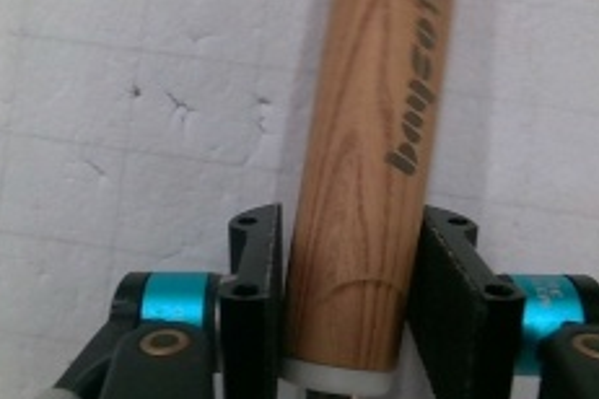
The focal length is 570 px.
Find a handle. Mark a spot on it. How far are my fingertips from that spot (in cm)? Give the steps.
Where the fingertips would meet: pixel (341, 262), depth ≈ 11.4 cm
Handle: pixel (366, 133), depth ≈ 8.2 cm
Ahead = object depth - fingertip depth = 8.2 - 11.4 = -3.2 cm
Right of the fingertips ≈ 0.1 cm
Down from the fingertips ≈ -2.1 cm
Straight-line distance = sqrt(ahead^2 + right^2 + down^2) = sqrt((-3.2)^2 + 0.1^2 + (-2.1)^2) = 3.8 cm
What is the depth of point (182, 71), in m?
0.110
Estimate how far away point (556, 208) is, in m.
0.109
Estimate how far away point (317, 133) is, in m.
0.085
